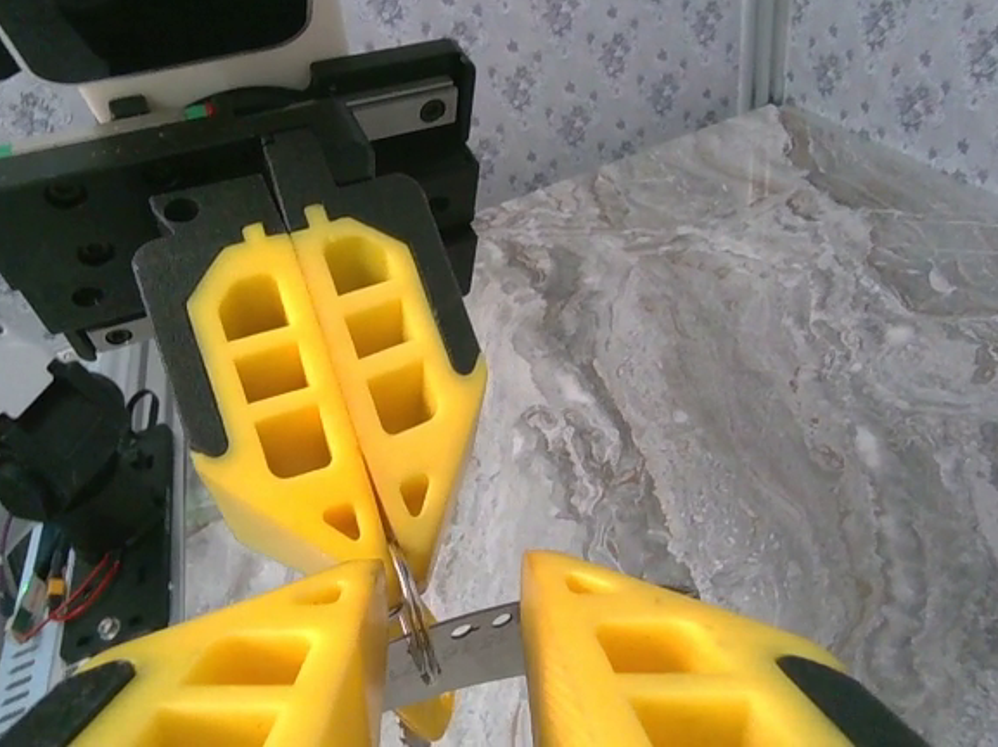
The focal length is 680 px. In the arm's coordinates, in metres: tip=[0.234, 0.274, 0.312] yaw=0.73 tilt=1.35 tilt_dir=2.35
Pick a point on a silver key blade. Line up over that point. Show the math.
Silver key blade: at (488, 630)
Spot straight below the gripper: (478, 652)
Gap right in the picture ≈ 0.002 m
Gap up in the picture ≈ 0.004 m
Picture right, in the arm's axes = (cos(yaw), sin(yaw)) = (cos(0.73), sin(0.73)) = (0.745, 0.667)
Picture up, in the arm's axes = (-sin(yaw), cos(yaw)) = (-0.667, 0.745)
Move = gap right · picture right + gap up · picture up = 0.002 · (0.745, 0.667) + 0.004 · (-0.667, 0.745) = (-0.001, 0.004) m
New position = tip + move = (0.234, 0.274) + (-0.001, 0.004) = (0.233, 0.278) m
Distance to move = √((-0.001)² + 0.004²) = 0.004 m
Already lined up (within 0.02 m)? 0.004 < 0.02, so yes
